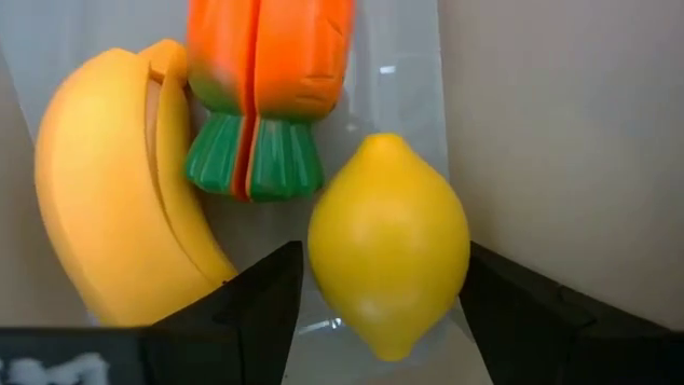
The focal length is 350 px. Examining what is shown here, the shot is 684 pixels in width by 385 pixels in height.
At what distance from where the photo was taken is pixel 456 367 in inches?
4.85

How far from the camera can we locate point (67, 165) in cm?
6.9

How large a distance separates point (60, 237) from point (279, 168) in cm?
4.6

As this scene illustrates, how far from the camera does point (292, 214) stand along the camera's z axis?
0.111m

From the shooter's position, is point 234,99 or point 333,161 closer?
point 234,99

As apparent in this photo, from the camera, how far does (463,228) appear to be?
0.084 metres

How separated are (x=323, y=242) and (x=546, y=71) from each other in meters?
0.090

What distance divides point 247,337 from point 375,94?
0.258 feet

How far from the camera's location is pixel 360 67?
0.108m

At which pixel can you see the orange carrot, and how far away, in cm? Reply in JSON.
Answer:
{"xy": [272, 64], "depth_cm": 7.1}

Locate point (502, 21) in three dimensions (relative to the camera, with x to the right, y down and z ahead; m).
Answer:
(0.049, -0.053, 0.106)

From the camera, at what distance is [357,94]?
109 millimetres

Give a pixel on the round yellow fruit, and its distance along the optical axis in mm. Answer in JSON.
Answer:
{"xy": [391, 252], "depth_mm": 75}

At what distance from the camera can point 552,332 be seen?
2.41 inches

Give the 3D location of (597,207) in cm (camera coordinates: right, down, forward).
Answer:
(8.9, 0.5, 11.9)

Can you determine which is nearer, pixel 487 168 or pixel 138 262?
pixel 138 262

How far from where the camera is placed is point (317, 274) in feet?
0.269

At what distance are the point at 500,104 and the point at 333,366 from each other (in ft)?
0.343

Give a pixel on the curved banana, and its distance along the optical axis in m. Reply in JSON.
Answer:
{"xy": [117, 204], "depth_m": 0.071}
